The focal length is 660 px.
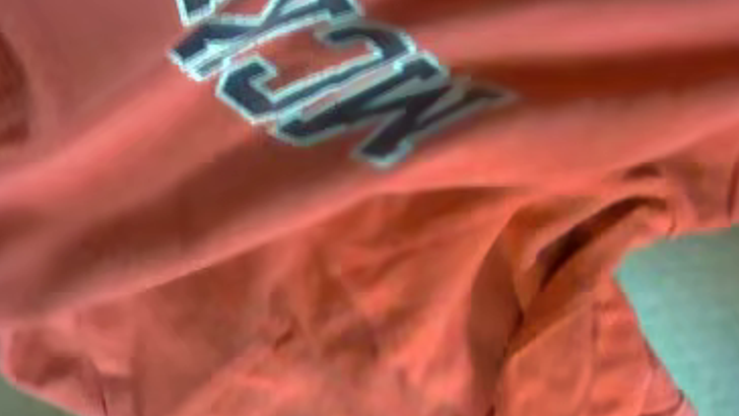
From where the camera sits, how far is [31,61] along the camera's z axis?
11.8 centimetres

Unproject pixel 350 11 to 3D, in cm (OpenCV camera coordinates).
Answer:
(-0.5, -4.8, 16.7)

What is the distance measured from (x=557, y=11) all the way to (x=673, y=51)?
42 mm

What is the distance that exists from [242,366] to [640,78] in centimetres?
13.8

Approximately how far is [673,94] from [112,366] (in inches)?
7.09

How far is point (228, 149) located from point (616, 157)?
0.109m

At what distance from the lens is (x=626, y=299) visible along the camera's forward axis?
23.0 centimetres

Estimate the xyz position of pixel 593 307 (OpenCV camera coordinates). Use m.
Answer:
(0.072, 0.032, 0.214)

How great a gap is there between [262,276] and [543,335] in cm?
9.2

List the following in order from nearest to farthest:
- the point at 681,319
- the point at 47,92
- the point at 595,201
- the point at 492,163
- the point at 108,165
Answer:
the point at 47,92, the point at 108,165, the point at 492,163, the point at 595,201, the point at 681,319

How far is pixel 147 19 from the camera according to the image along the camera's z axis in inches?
5.18

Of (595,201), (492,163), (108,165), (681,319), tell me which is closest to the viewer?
(108,165)

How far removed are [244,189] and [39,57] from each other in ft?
0.184

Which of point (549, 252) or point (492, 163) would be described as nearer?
point (492, 163)

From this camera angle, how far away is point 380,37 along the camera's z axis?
169mm

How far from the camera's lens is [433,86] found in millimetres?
177

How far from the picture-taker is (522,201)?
194 mm

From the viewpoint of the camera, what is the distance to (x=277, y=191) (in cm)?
16.1

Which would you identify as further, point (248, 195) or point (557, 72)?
point (557, 72)

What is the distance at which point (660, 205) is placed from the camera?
209 mm

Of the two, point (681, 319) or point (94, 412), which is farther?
point (681, 319)

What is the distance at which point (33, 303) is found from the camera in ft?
0.473

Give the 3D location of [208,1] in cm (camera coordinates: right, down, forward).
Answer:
(-3.4, -4.3, 14.1)
